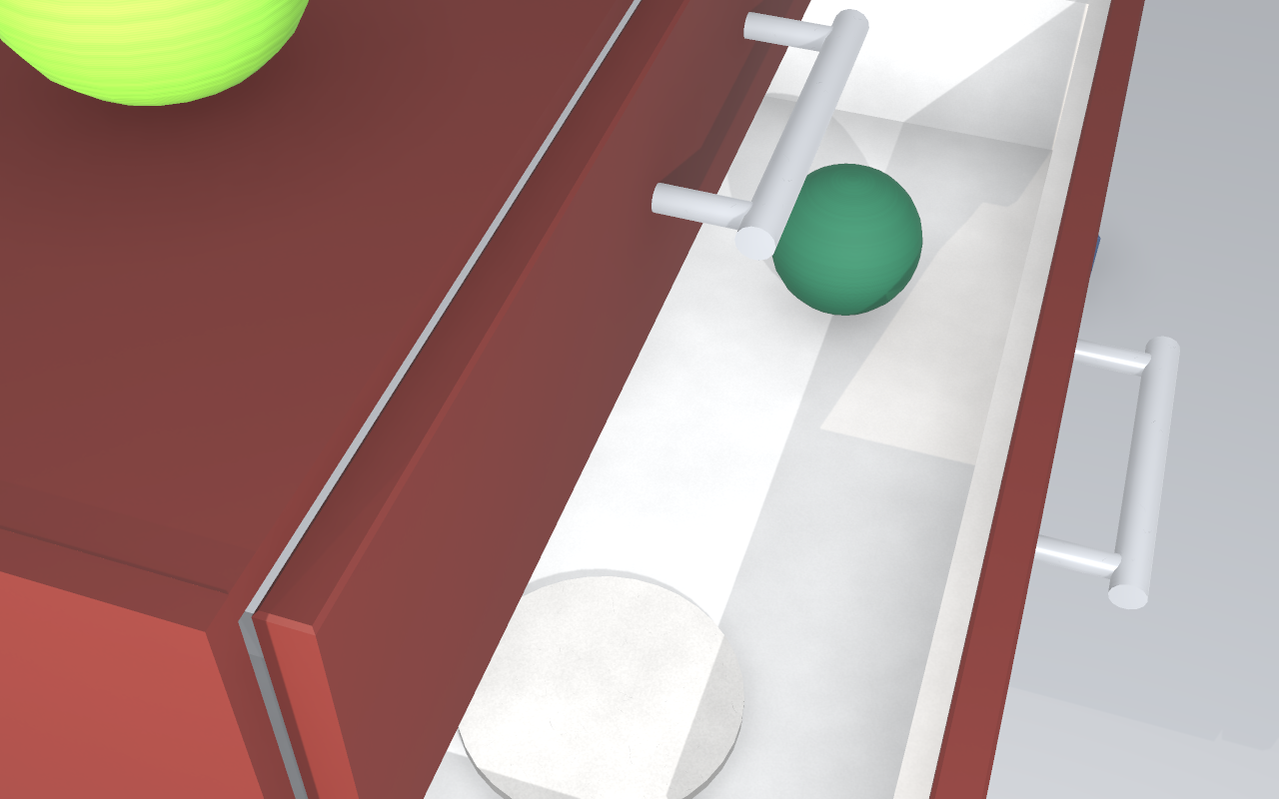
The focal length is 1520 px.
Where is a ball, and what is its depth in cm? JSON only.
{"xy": [849, 240], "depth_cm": 54.3}
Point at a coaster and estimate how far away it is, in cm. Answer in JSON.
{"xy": [606, 696], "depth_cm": 46.0}
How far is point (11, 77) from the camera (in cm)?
34.8
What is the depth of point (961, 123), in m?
0.66
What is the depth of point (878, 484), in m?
0.52
